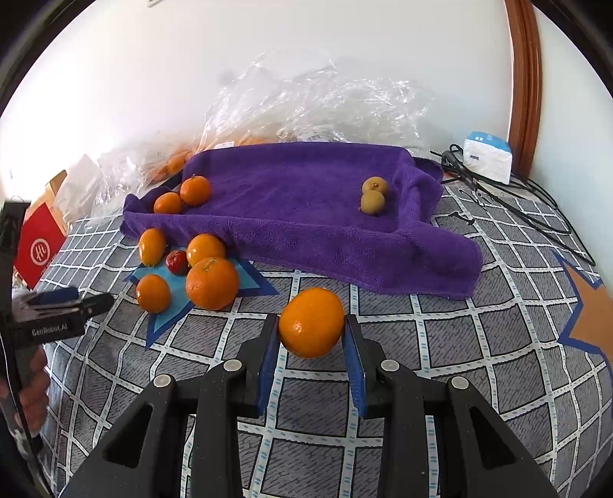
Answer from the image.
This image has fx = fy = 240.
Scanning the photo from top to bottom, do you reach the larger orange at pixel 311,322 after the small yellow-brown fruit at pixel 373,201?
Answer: yes
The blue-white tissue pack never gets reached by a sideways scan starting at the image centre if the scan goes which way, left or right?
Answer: left
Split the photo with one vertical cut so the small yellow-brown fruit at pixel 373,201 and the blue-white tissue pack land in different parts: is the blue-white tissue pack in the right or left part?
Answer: right
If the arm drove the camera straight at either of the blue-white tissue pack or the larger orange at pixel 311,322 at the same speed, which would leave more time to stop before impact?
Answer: the blue-white tissue pack
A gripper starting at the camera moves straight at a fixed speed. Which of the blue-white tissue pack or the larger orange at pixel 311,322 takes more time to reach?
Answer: the blue-white tissue pack
